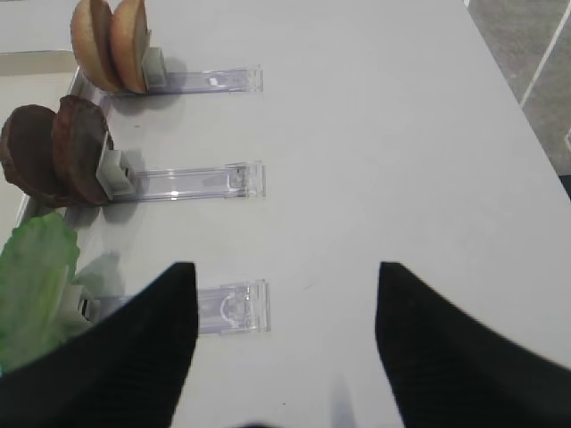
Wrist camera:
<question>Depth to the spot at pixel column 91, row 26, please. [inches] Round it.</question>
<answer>15 inches</answer>
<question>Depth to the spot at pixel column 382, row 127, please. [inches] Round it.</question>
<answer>18 inches</answer>
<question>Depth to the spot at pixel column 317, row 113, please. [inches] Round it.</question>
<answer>18 inches</answer>
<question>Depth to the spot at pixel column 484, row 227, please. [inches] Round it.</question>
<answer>15 inches</answer>
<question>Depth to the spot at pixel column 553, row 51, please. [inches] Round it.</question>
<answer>72 inches</answer>
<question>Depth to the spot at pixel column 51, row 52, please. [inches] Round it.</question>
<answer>20 inches</answer>
